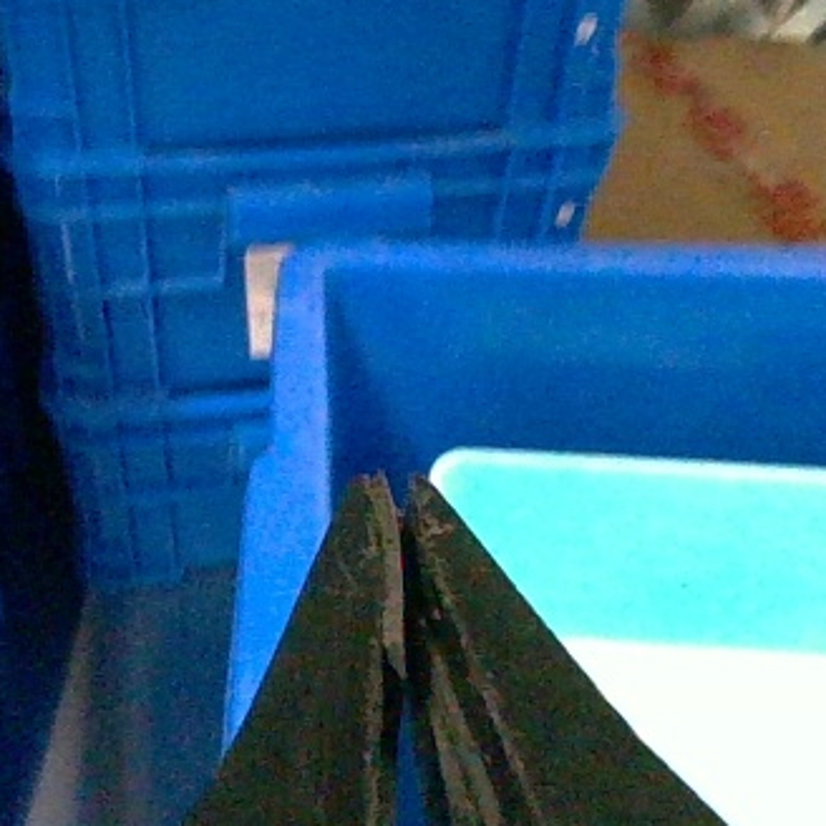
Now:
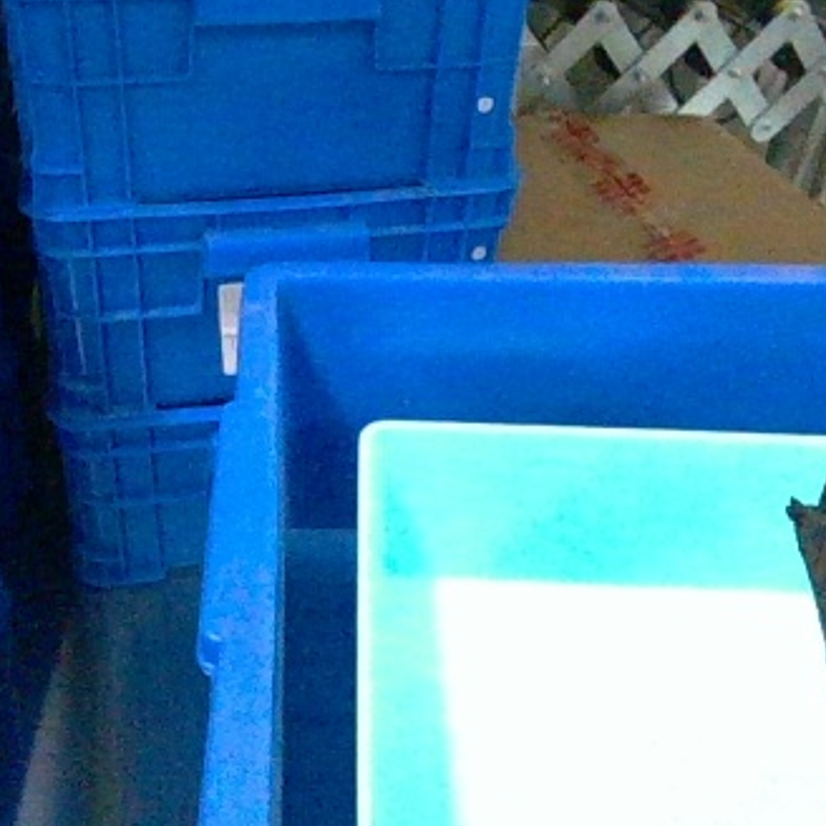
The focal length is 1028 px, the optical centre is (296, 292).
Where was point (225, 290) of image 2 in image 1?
[254, 261]
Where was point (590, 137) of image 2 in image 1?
[674, 64]
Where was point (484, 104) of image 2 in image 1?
[585, 29]
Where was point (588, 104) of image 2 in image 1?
[666, 25]
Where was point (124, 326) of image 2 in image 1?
[130, 302]
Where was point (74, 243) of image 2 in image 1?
[65, 201]
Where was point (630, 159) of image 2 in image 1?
[721, 91]
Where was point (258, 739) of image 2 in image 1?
out of view
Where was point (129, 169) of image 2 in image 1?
[135, 110]
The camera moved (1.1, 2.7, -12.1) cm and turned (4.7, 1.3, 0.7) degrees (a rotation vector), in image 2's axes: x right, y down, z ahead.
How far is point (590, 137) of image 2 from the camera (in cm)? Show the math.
Same point in image 1: (674, 64)
Lens distortion: small
With the camera's turn undone = (674, 64) rotated by (-4.7, -1.3, -0.7) degrees = (640, 148)
Parallax in x = 640 - 590 = 50 px
Pixels from centre = 640 - 296 = 344 px
Depth = (focal length * move right - pixels from centre * move ahead) / parallax = (1028 * 1.1 - 344 * (-12.1)) / 50 = (1130.8 - (-4162.4)) / 50 = 5293.2 / 50 = 105.9 cm
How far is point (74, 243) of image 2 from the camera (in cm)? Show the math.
Same point in image 1: (65, 201)
Lens distortion: small
With the camera's turn undone = (65, 201) rotated by (-4.7, -1.3, -0.7) degrees = (41, 288)
Parallax in y = 288 - 243 = 45 px
Pixels from centre = 288 - 292 = -4 px
Depth = (focal length * move down - pixels from centre * move ahead) / parallax = (1028 * 2.7 - (-4) * (-12.1)) / 45 = (2775.6 - 48.4) / 45 = 2727.2 / 45 = 60.6 cm
